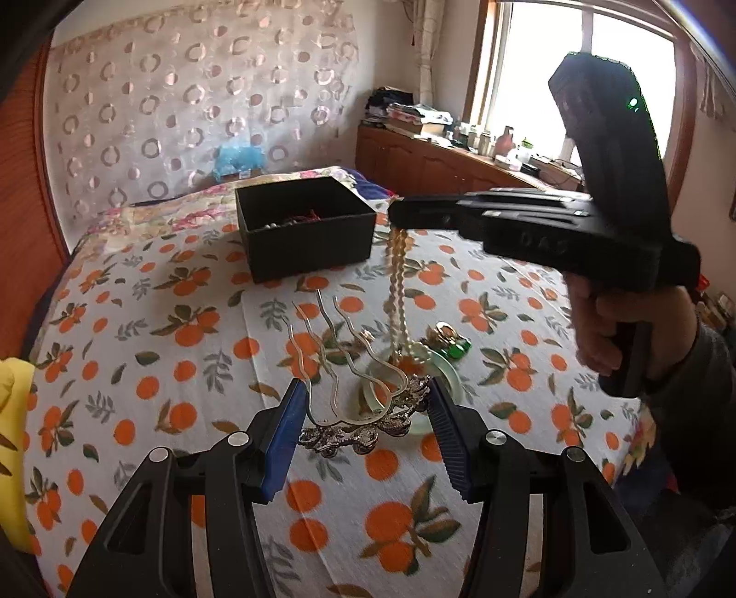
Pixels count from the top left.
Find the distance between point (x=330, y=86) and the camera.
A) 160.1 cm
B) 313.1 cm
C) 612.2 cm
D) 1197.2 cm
A) 160.1 cm
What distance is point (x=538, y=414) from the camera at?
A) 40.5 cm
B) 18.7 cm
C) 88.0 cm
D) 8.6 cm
B) 18.7 cm
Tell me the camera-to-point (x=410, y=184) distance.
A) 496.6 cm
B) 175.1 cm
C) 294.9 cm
B) 175.1 cm
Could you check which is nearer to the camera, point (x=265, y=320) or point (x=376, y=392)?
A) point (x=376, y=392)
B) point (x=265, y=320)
A) point (x=376, y=392)
